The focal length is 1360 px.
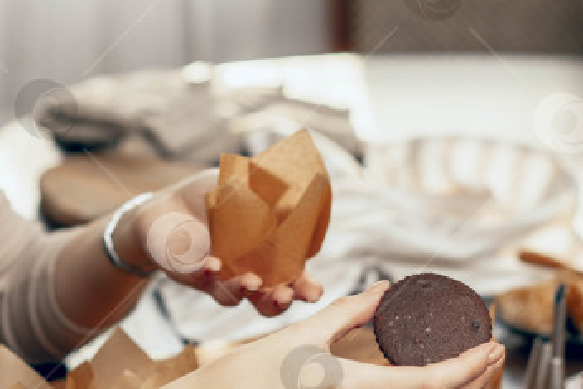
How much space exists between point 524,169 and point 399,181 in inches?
6.3

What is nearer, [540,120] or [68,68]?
[540,120]

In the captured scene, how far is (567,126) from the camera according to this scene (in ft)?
7.03

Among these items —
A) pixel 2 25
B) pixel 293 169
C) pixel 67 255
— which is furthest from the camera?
pixel 2 25

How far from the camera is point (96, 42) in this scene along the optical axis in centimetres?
387

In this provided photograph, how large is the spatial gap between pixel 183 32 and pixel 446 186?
2253 mm

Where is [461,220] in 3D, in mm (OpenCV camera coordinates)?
(192, 30, 1551)

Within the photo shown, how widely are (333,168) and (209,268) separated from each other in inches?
18.1

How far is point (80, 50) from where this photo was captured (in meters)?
3.86

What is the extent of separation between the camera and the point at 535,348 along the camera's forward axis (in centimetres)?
121

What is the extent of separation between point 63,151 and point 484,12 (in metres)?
1.28

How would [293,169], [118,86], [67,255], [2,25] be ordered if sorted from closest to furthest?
[293,169] → [67,255] → [118,86] → [2,25]

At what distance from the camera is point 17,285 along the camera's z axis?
53.5 inches

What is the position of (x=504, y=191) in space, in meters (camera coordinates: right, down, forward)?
(0.27, 0.00, 1.72)

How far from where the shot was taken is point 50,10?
12.6 ft

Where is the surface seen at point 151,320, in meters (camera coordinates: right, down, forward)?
(-0.15, 0.13, 1.44)

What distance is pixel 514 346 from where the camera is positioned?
51.9 inches

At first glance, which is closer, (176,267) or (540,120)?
(176,267)

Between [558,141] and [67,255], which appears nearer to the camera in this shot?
[67,255]

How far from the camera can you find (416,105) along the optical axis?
2229mm

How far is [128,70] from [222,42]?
0.94 ft

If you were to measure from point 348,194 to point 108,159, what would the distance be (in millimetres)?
470

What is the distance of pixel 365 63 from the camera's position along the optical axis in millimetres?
2528
